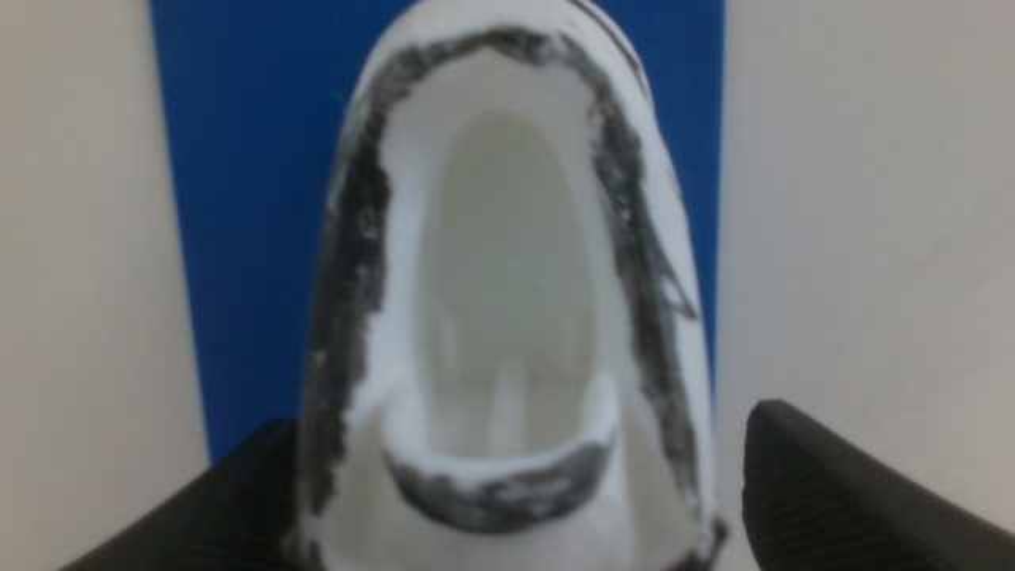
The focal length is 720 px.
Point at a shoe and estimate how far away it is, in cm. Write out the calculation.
Position in the image: (509, 238)
Endpoints: (317, 285), (697, 285)
Apparent size = 697 − 317 = 380 px
Physical size ≈ 7.1 cm
Distance = focal length × physical size ÷ apparent size = 720 × 7.1 ÷ 380 = 13.5 cm
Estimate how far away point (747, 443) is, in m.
0.119
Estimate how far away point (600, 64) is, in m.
0.129
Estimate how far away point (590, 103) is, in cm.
12.7
